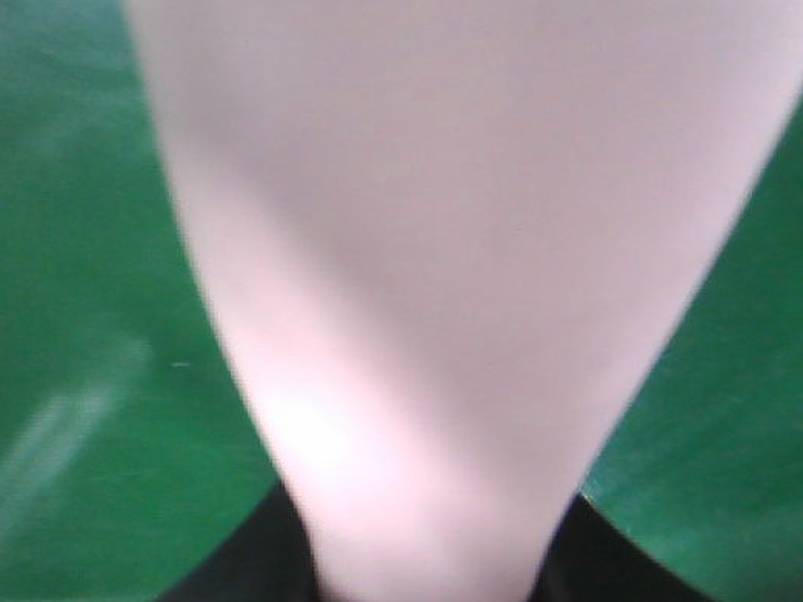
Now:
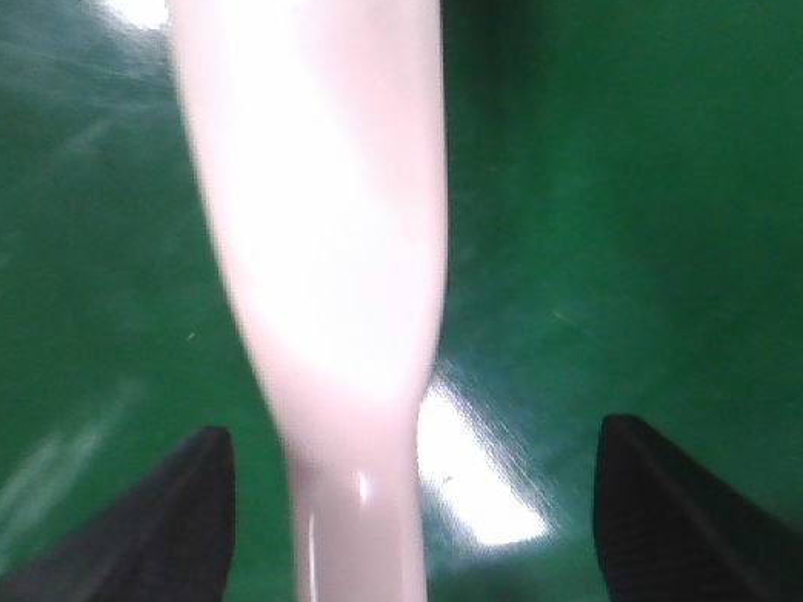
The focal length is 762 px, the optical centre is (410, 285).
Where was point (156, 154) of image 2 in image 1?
[129, 139]
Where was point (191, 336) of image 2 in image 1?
[181, 353]
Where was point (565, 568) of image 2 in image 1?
hidden
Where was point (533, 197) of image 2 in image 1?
hidden
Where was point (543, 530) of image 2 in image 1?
hidden
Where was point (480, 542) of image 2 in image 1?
hidden
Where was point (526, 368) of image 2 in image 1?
hidden
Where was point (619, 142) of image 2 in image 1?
hidden
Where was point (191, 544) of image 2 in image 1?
on the gripper
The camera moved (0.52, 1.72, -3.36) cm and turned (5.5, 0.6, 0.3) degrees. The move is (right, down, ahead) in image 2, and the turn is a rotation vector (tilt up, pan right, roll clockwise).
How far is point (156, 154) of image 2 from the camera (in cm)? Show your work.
Same point in image 1: (129, 139)
Lens distortion: small
With the camera's turn undone = (129, 139) rotated by (-5.5, -0.6, -0.3) degrees = (123, 215)
Parallax in y = 215 − 154 = 61 px
Pixels from centre = 215 − 285 = -70 px
Depth = (focal length × move down − pixels from centre × move ahead) ÷ parallax = (762 × 1.72 − (-70) × (-3.36)) ÷ 61 = (1310.64 − 235.2) ÷ 61 = 1075.44 ÷ 61 = 17.6 cm
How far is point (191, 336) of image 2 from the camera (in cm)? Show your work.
Same point in image 1: (181, 353)
Lens distortion: small
With the camera's turn undone = (181, 353) rotated by (-5.5, -0.6, -0.3) degrees = (170, 429)
Parallax in y = 429 − 336 = 93 px
Pixels from centre = 429 − 285 = 144 px
Depth = (focal length × move down − pixels from centre × move ahead) ÷ parallax = (762 × 1.72 − 144 × (-3.36)) ÷ 93 = (1310.64 − (-483.84)) ÷ 93 = 1794.48 ÷ 93 = 19.3 cm
